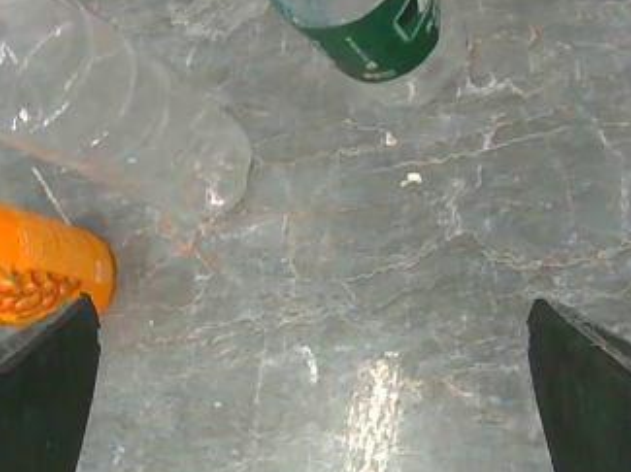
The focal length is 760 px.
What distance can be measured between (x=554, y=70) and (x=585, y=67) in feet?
0.047

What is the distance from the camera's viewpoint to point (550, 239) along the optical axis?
35.0 centimetres

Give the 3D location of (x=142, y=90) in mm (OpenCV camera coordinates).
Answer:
(-74, -62, 323)

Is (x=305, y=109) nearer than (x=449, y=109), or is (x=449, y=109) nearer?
(x=449, y=109)

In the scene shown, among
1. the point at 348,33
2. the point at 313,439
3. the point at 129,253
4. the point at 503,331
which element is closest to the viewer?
the point at 348,33

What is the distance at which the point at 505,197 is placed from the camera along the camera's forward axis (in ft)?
1.189

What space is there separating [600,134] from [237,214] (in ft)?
0.631

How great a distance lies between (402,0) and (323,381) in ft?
0.617

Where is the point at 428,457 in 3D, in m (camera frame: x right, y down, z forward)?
(0.052, 0.102, 0.353)

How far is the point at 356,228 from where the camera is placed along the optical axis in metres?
0.390

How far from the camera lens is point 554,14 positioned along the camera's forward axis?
0.371m

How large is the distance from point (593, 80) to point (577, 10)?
3.8 centimetres

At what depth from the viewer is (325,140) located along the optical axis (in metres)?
0.407

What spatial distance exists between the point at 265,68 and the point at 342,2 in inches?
6.21

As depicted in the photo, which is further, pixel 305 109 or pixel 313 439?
pixel 305 109

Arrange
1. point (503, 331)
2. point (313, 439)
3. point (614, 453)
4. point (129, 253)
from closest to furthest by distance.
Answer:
point (614, 453)
point (503, 331)
point (313, 439)
point (129, 253)

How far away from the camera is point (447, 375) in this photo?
1.170 ft

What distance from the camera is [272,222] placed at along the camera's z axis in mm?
409

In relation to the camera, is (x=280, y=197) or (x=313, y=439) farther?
(x=280, y=197)

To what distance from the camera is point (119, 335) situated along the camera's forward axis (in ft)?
1.426

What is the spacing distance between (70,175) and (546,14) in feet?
0.967

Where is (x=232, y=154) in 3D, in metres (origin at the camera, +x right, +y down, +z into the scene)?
(-0.044, -0.043, 0.400)

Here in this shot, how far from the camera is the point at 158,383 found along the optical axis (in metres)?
0.418
